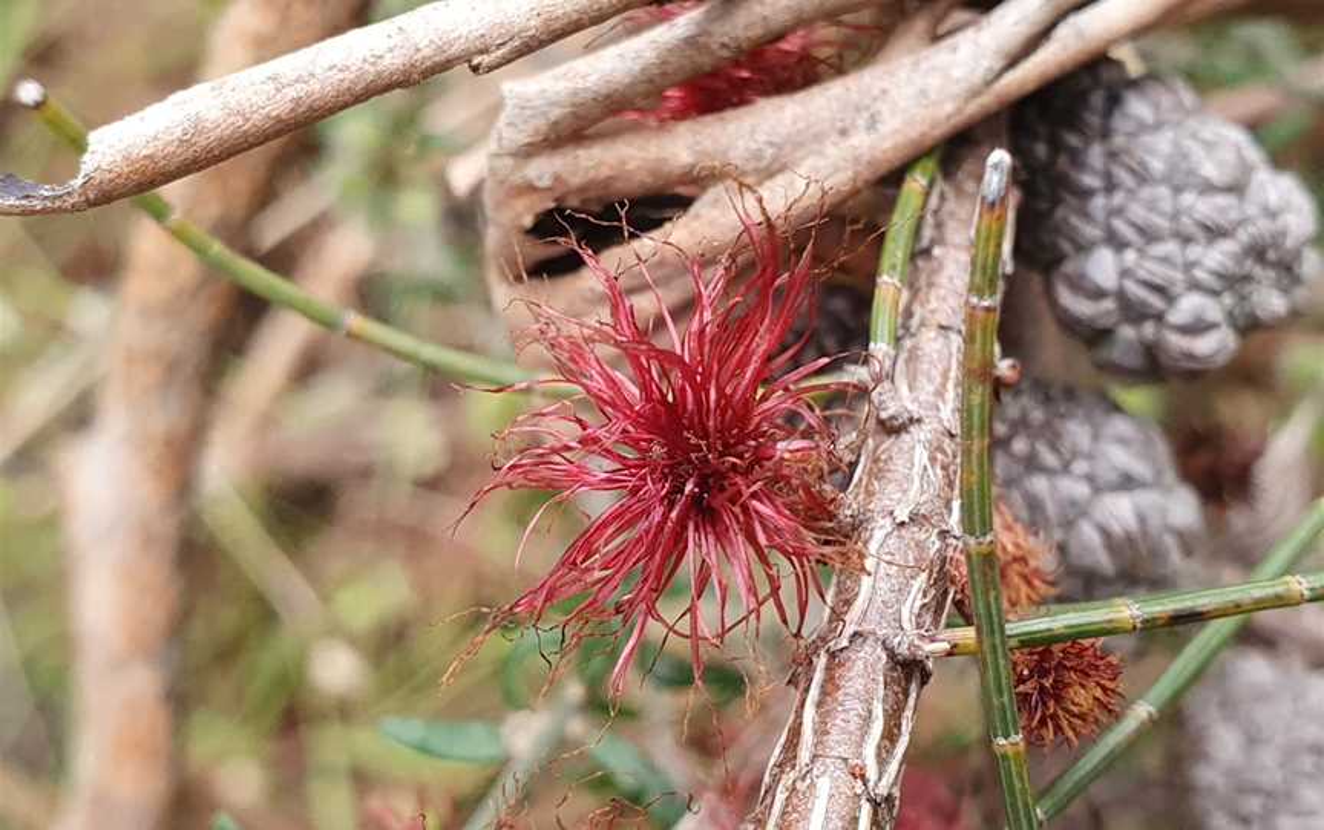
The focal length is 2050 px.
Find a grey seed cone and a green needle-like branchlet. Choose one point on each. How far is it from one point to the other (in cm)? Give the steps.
Grey seed cone: pixel (1094, 489), depth: about 14.2 cm
Green needle-like branchlet: pixel (273, 279), depth: about 14.5 cm
Gap across the image: about 5.9 cm
Depth gap = 14.5 - 14.2 = 0.3 cm
Total distance = sqrt(gap across the image^2 + depth gap^2) = sqrt(5.9^2 + 0.3^2) = 5.9 cm
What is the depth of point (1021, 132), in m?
0.143
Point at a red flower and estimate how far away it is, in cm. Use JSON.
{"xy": [681, 457], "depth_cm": 12.5}
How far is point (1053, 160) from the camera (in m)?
0.141
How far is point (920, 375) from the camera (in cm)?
12.7
